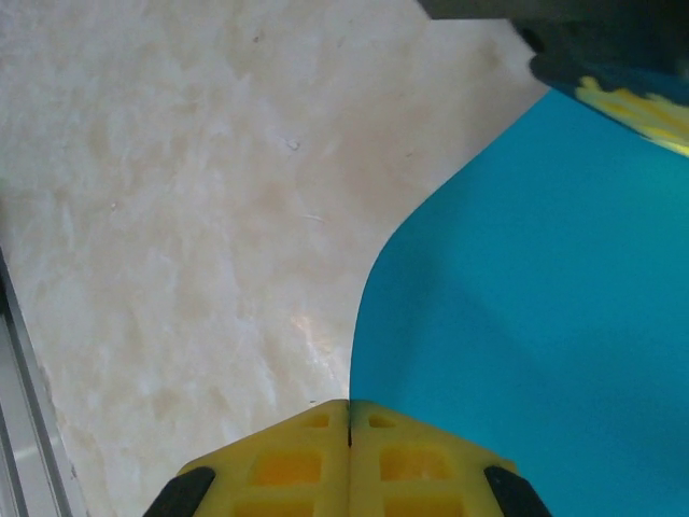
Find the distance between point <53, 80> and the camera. 263 millimeters
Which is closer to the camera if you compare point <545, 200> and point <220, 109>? Point <545, 200>
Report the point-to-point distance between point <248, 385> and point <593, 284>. 116 millimeters
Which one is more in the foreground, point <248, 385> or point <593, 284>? Point <593, 284>
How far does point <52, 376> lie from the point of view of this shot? 211 millimeters
